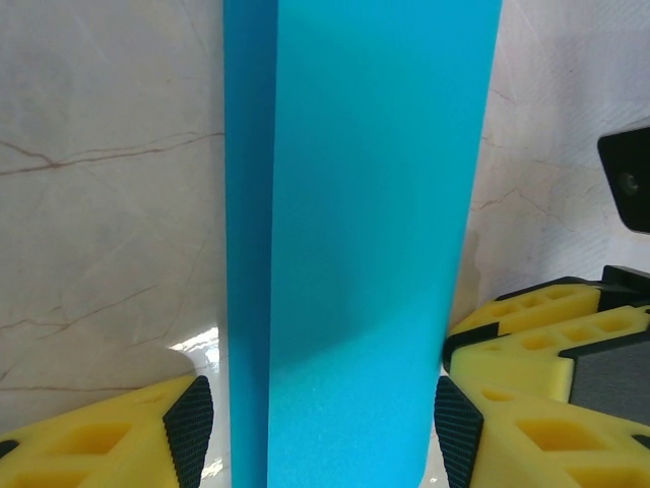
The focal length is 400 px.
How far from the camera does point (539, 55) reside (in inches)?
6.25

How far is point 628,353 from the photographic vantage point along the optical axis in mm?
114

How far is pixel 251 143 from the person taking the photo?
8.1 cm

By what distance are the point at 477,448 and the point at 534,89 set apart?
0.149m

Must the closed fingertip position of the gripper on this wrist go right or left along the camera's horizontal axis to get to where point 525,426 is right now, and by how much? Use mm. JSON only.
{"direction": "right", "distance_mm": 35}

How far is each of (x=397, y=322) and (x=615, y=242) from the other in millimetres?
271

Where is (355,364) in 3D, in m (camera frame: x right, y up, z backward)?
(0.010, -0.034, -0.113)

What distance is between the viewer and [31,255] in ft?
0.220

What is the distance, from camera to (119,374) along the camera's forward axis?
0.268ft

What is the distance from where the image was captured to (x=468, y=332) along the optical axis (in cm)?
15.5

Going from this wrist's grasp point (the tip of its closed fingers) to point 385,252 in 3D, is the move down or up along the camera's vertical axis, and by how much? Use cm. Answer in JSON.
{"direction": "up", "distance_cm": 3.3}

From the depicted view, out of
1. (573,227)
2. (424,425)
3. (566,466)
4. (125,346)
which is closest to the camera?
(566,466)

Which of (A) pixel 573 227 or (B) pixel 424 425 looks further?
(A) pixel 573 227

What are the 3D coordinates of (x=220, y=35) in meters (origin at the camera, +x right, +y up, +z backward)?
(-0.019, 0.041, -0.078)

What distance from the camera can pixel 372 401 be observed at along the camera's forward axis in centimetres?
12.4

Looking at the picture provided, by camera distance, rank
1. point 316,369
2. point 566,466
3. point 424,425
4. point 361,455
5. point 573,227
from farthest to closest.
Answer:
point 573,227 > point 424,425 > point 361,455 > point 316,369 > point 566,466

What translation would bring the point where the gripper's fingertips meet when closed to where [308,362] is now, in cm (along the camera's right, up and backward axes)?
(-0.4, 0.6, -0.7)

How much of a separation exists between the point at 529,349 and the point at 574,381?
0.020 meters

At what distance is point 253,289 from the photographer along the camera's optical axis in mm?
90

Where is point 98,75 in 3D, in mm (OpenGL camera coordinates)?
(-37, 29, -67)

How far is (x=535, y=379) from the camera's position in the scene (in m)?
0.121

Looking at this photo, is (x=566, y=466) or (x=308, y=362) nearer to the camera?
(x=566, y=466)

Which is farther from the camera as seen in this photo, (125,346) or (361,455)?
(361,455)

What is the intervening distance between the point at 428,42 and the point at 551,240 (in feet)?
0.522

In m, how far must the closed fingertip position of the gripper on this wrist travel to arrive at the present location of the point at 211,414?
0.027

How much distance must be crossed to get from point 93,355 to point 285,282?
41 mm
